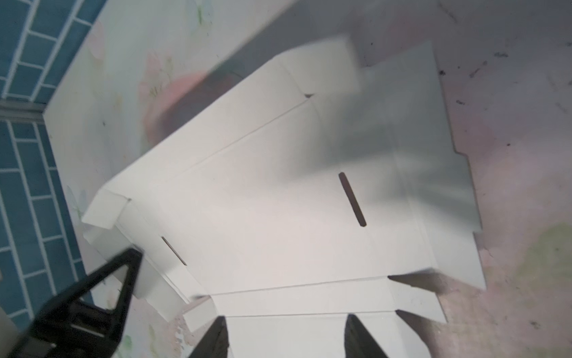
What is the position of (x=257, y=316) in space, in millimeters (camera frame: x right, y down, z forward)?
(-30, 135, 230)

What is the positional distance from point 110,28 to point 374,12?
0.366 meters

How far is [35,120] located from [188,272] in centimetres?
61.3

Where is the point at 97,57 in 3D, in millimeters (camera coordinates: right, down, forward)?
(-292, -174, 364)

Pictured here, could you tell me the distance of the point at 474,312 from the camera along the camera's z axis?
14.4 centimetres

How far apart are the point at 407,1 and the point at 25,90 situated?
727 millimetres

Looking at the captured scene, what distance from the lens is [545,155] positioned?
0.411 ft

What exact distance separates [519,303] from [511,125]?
3.86 inches

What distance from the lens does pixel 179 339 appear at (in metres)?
0.329

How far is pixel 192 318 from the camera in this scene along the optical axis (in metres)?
0.249

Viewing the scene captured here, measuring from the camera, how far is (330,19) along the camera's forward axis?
17.8 centimetres

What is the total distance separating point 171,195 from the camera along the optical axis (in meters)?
0.199

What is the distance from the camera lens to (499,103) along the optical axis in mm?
134

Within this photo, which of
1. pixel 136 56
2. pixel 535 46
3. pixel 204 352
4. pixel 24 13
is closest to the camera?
pixel 204 352

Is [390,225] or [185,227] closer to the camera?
[390,225]

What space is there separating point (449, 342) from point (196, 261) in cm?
22.2

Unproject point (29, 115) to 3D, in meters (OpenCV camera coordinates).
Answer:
(-0.594, -0.136, 0.534)

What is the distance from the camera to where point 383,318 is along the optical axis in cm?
16.9

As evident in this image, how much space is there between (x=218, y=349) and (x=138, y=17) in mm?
371

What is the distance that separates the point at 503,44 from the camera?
0.433ft

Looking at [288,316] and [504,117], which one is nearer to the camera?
[504,117]

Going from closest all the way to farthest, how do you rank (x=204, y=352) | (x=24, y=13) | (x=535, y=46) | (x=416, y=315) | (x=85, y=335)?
(x=204, y=352), (x=535, y=46), (x=416, y=315), (x=85, y=335), (x=24, y=13)
